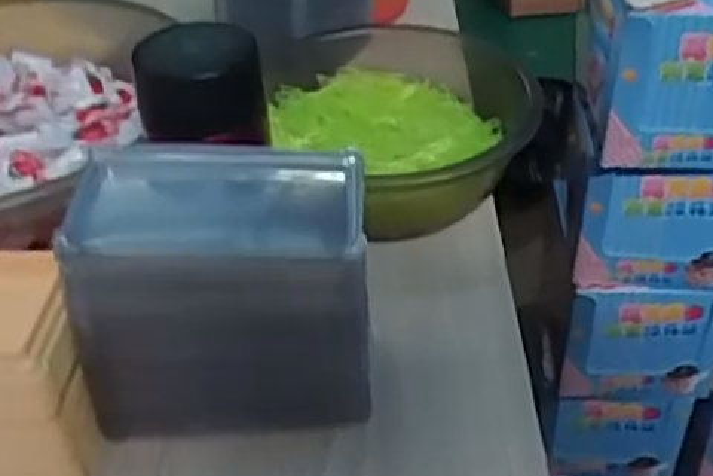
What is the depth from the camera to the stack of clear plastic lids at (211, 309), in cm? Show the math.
Opposite edges: (64, 291), (367, 291)
Physical size parallel to the image plane ≈ 16.2 cm
Apparent size = 367 - 64 = 303 px
Focal length ≈ 920 px
Distance = focal length · physical size / apparent size = 920 · 16.2 / 303 = 49.2 cm
